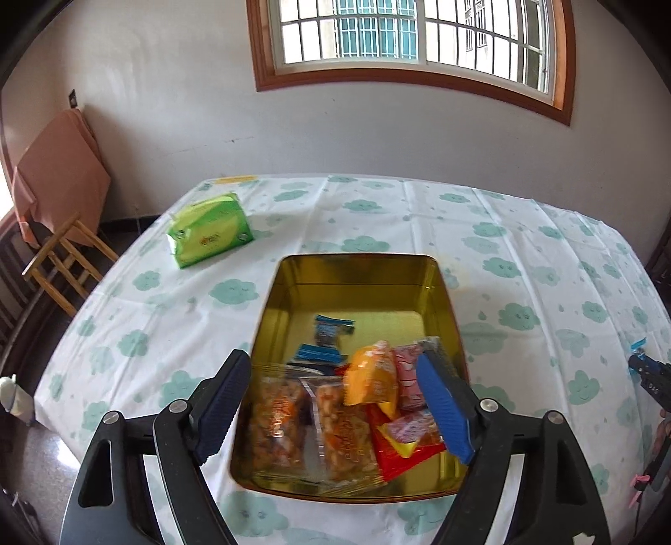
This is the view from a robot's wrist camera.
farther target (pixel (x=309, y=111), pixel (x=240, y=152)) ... Pixel (x=240, y=152)
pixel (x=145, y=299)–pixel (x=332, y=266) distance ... 29 centimetres
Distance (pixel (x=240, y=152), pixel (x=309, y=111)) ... 44 centimetres
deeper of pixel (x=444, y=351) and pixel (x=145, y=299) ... Pixel (x=145, y=299)
